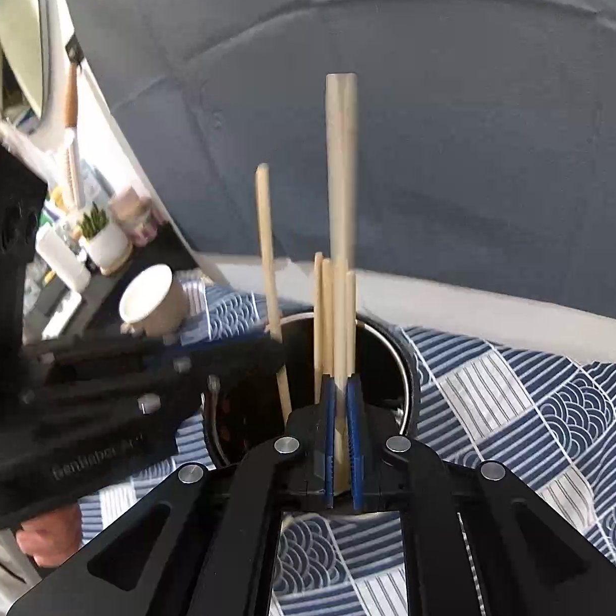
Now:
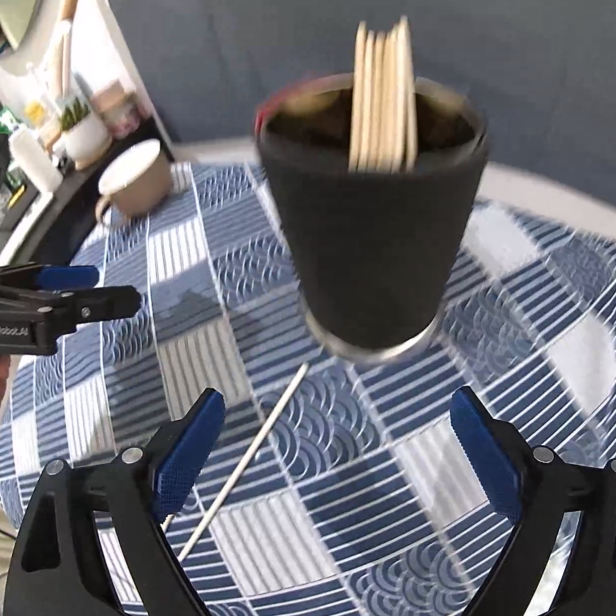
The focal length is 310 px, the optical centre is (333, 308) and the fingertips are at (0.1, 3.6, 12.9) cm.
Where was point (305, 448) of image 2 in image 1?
[286, 574]
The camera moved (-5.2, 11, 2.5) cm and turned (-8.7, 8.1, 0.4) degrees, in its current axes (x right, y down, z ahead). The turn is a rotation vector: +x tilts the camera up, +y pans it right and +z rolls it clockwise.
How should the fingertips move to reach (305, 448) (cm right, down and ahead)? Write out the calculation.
In image 1: (286, 574)
Lens distortion: too large to triangulate
Depth ≈ 20.2 cm
Right of the camera ≈ -2.0 cm
Down from the camera ≈ 9.9 cm
From the fingertips = (right, down, depth) - fingertips = (-2.0, 9.9, 20.2) - (0.1, 3.6, 12.9) = (-2.1, 6.3, 7.3) cm
Between the fingers? no
